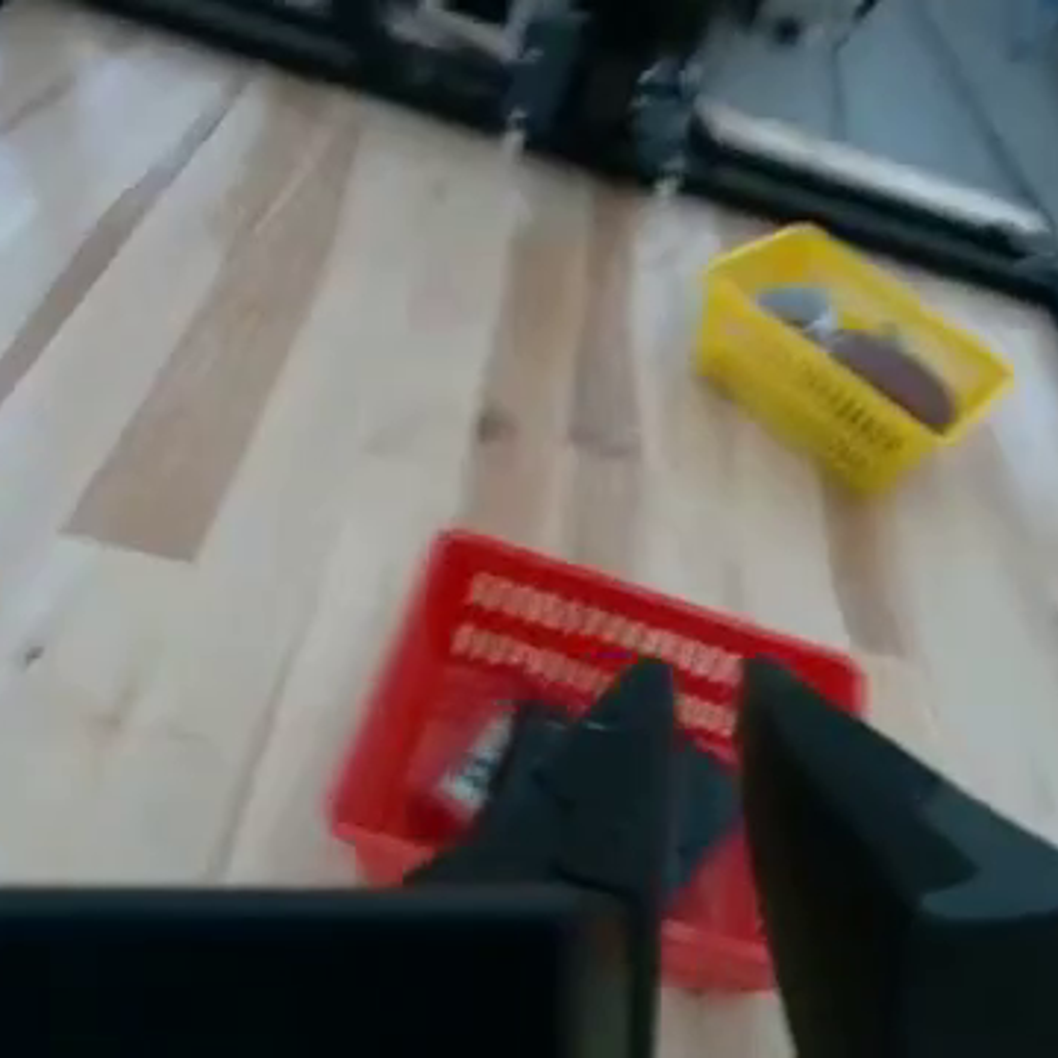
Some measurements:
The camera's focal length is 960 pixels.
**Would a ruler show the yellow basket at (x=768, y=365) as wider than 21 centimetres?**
No

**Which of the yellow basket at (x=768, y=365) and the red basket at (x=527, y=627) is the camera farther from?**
The yellow basket

